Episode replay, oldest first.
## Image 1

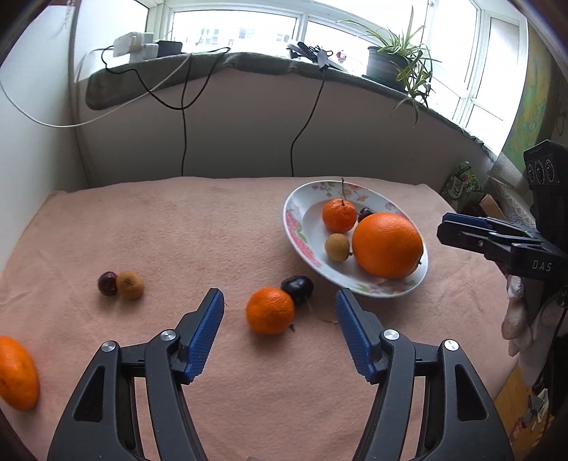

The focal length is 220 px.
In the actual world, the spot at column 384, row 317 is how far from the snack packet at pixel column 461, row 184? Roughly 78.6cm.
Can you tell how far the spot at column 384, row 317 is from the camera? Approximately 18.2cm.
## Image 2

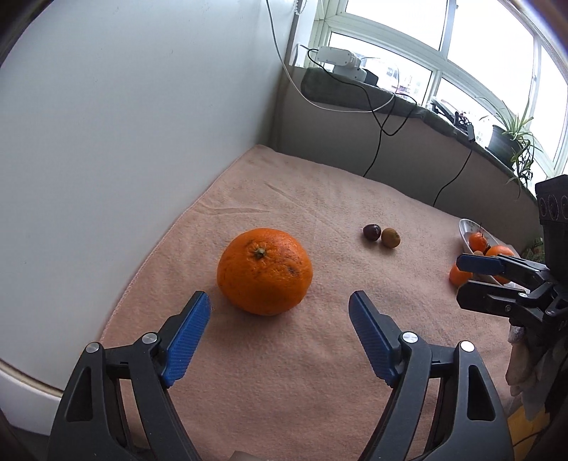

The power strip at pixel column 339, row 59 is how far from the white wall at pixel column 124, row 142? They're about 53.8cm apart.
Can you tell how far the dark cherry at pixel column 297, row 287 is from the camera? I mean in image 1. Estimated at 17.7cm.
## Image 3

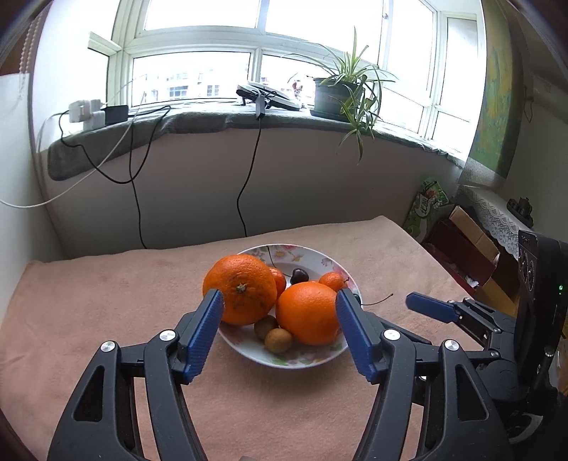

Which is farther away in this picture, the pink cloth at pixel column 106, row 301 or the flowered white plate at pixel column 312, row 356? The pink cloth is more distant.
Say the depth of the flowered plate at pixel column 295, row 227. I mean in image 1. Estimated at 22.1cm.
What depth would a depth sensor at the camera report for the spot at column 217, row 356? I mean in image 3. It's roughly 19.9cm from the lens.
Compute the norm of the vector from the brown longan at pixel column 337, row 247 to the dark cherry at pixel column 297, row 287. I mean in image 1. Best guess: 6.1cm.
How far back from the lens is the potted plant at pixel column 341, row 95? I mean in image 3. Close to 46.0cm.
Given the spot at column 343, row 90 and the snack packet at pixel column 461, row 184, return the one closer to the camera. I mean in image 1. I'd say the spot at column 343, row 90.
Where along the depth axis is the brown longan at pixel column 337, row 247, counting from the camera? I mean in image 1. The camera is 20.8cm from the brown longan at pixel column 337, row 247.
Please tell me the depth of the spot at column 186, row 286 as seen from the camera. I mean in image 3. Roughly 26.8cm.
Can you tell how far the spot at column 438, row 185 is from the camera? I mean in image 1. That's 68.1cm.
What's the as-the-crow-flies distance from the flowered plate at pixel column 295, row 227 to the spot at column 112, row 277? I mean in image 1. Roughly 18.7cm in a straight line.
